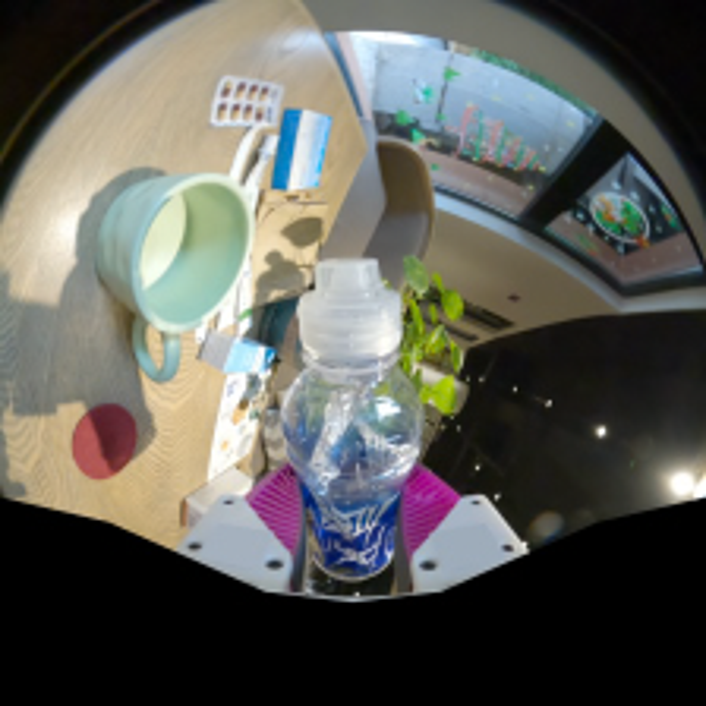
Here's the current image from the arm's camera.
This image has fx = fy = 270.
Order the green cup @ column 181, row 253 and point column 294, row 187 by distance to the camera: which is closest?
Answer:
the green cup @ column 181, row 253
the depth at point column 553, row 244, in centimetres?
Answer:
roughly 129.8 centimetres
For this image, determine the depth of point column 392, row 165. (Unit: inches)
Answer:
roughly 38.9 inches
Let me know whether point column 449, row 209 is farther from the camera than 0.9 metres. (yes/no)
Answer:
yes
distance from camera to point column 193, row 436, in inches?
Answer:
roughly 12.5 inches
